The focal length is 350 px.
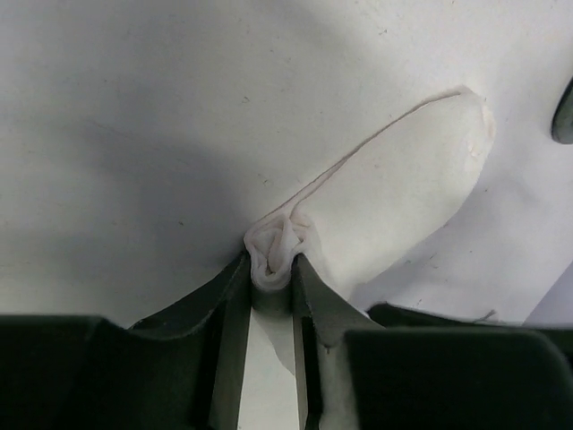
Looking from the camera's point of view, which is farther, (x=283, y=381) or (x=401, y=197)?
(x=283, y=381)

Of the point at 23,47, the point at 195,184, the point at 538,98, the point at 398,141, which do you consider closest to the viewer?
the point at 23,47

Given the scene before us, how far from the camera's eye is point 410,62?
14.6 cm

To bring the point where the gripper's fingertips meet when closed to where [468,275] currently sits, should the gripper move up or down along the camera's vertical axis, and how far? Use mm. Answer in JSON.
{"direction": "down", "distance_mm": 36}

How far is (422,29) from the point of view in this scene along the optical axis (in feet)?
0.46

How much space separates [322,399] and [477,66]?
178 mm

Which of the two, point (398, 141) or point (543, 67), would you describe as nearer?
point (398, 141)

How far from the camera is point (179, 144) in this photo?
11.0 centimetres

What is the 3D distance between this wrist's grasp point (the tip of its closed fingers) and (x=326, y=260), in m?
0.04

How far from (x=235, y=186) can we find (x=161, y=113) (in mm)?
38

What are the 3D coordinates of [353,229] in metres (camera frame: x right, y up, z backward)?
(0.033, -0.006, -0.171)

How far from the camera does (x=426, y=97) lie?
164mm

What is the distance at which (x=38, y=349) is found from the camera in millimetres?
32

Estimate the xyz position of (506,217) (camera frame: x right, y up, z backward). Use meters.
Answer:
(0.190, 0.000, -0.298)

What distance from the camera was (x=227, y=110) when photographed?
113 mm

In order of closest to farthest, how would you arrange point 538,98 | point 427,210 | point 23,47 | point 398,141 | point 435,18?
1. point 23,47
2. point 435,18
3. point 398,141
4. point 427,210
5. point 538,98

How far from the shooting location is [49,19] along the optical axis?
0.257ft

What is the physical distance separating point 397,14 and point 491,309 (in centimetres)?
41.7

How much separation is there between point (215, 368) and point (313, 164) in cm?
9.3

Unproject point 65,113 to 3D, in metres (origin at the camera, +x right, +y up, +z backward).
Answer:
(-0.056, 0.027, -0.089)

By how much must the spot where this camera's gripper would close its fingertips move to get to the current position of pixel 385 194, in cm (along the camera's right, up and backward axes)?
(5.5, 2.9, -2.3)

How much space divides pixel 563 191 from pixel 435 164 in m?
0.27

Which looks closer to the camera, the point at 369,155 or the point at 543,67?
the point at 369,155

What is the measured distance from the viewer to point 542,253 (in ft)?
1.41

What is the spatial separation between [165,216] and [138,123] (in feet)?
0.11

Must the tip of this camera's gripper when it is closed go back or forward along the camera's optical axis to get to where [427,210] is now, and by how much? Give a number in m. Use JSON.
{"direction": "forward", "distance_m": 0.047}

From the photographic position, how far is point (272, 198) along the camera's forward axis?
0.14 m
